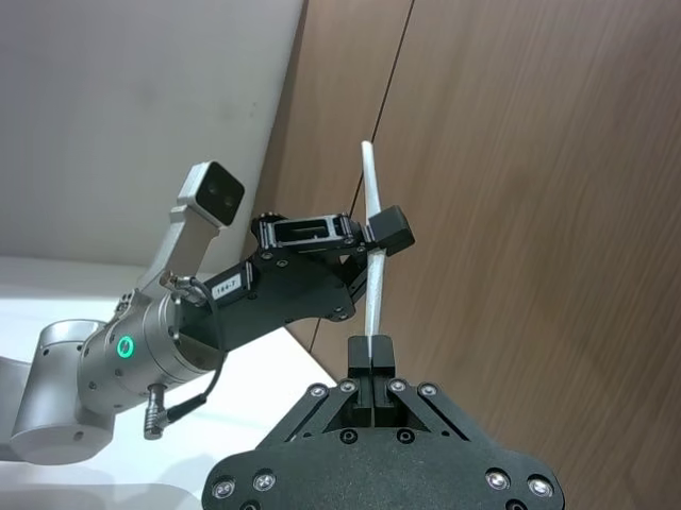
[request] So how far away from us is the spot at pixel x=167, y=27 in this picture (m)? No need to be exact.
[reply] I'd estimate 0.72m.
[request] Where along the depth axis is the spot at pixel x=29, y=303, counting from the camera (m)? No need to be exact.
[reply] The depth is 0.60m.
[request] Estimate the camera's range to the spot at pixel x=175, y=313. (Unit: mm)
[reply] I'd say 254mm.
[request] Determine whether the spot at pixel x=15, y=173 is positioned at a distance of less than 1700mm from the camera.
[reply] yes
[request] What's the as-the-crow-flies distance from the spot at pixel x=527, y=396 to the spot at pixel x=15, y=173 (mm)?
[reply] That's roughly 821mm.
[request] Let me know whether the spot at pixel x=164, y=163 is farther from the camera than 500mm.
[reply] yes
